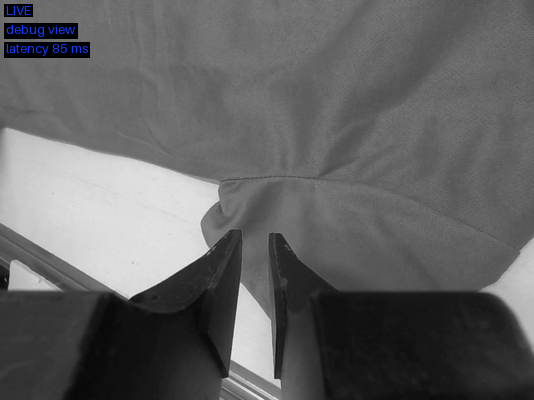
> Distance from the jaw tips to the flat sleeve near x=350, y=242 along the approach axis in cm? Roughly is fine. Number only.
3
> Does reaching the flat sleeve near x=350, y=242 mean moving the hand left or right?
right
